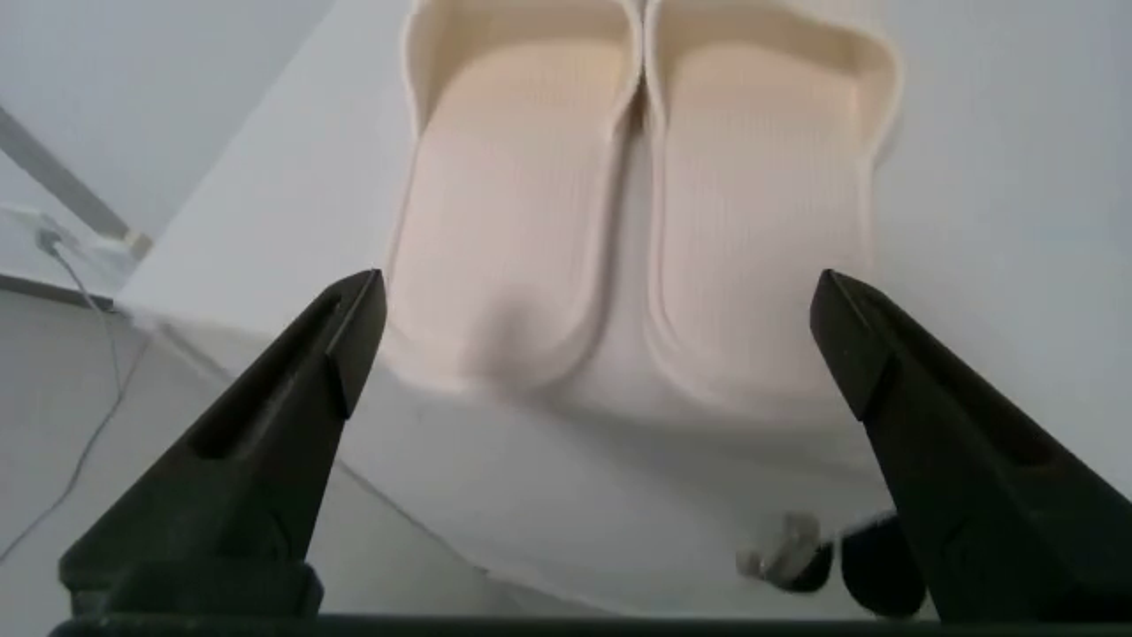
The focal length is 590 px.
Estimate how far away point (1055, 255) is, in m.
0.21
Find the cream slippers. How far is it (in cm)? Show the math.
Pixel: (504, 213)
Opposite edges: (412, 178), (869, 213)
Span in pixels = √((869 − 412)² + (213 − 178)²) = 458 px
Physical span ≈ 17.4 cm
Distance from the camera = focal length × physical span ÷ span in pixels = 590 × 17.4 ÷ 458 = 22.4 cm
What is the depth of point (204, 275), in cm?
22.6
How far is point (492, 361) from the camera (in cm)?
19.6
